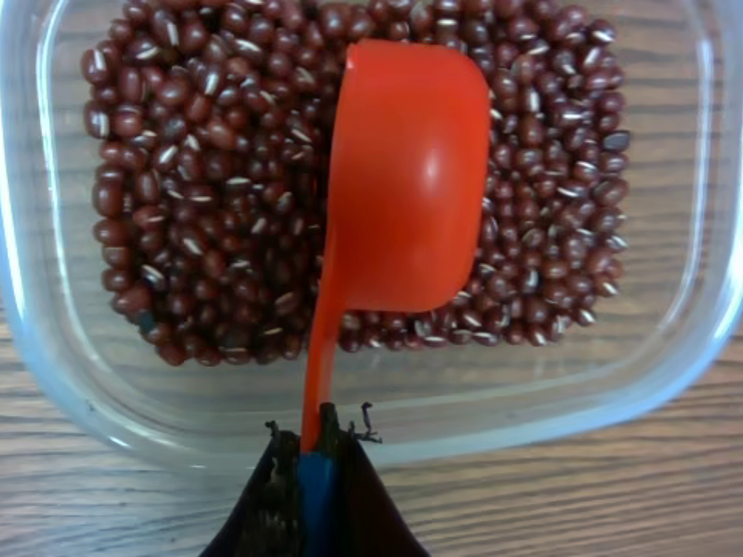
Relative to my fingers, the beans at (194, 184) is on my left.
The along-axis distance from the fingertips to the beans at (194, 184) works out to 0.07 m.
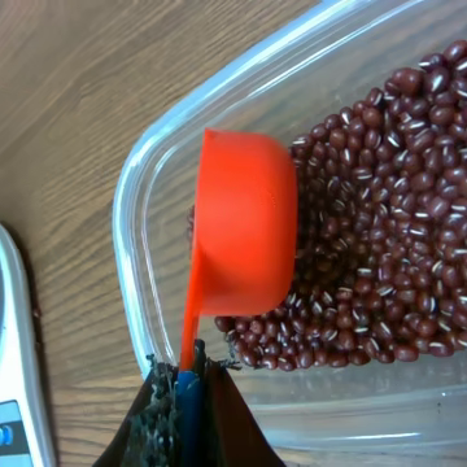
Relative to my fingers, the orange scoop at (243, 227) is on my right.
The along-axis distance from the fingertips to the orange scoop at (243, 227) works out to 0.03 m.
